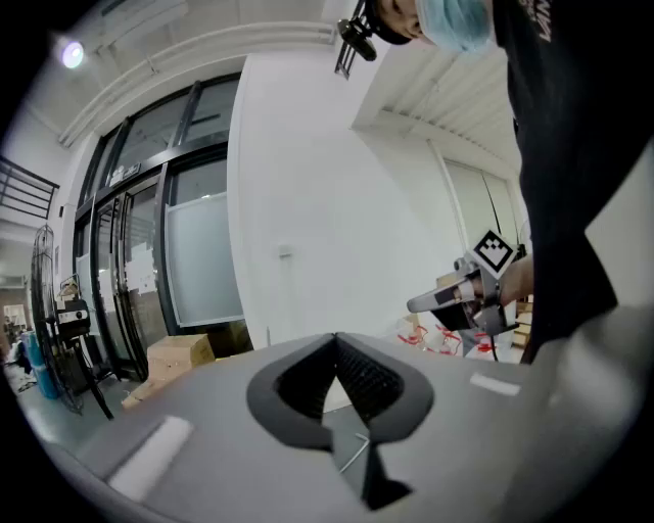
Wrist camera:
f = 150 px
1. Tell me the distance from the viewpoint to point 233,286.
The depth is 1.29 m.
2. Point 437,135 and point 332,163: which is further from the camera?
Probably point 437,135.
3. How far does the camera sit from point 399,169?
Depth: 1.30 m.
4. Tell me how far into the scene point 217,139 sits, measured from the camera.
Its depth is about 1.17 m.
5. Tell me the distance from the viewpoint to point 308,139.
Depth: 1.13 m.
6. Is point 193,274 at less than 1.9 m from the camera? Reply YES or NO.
YES
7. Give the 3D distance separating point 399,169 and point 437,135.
It comes to 1.00 m.
